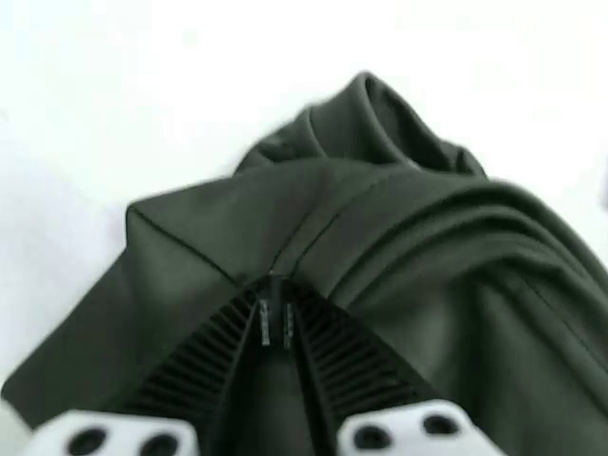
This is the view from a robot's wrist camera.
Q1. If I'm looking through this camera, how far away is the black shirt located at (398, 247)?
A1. About 128 millimetres.

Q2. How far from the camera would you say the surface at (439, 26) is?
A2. About 154 millimetres.

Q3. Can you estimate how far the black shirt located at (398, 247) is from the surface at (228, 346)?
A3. About 58 millimetres.

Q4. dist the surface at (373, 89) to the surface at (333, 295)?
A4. About 69 millimetres.

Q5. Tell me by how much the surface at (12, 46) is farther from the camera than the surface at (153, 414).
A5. About 91 millimetres.

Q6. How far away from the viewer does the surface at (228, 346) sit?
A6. About 101 millimetres.

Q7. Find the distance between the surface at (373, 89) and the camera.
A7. About 143 millimetres.

